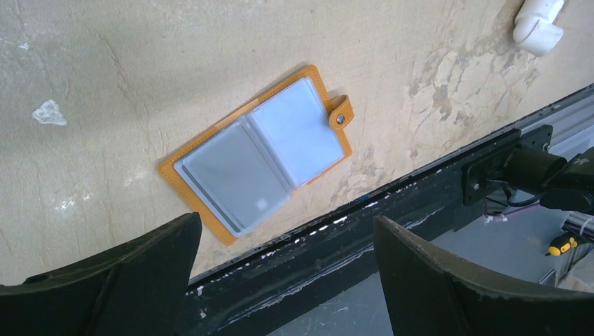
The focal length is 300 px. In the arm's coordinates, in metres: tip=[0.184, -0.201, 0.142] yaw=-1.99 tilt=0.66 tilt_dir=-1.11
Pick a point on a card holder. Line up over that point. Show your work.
Card holder: pixel (236, 173)
Spot straight below the gripper: (225, 153)
Error right in the picture ≈ 0.008 m
Error up in the picture ≈ -0.020 m
Picture right, in the arm's axes = (cos(yaw), sin(yaw)) = (cos(-1.99), sin(-1.99)) = (-0.407, -0.913)
Picture up, in the arm's axes = (-sin(yaw), cos(yaw)) = (0.913, -0.407)
Move = error right × picture right + error up × picture up = 0.008 × (-0.407, -0.913) + (-0.020) × (0.913, -0.407) = (-0.022, 0.001) m
Target = tip + move = (0.184, -0.201) + (-0.022, 0.001) = (0.162, -0.200) m
Distance to move = √((-0.022)² + 0.001²) = 0.022 m
Lined up to begin with (within 0.02 m)? 0.022 ≥ 0.02, so no
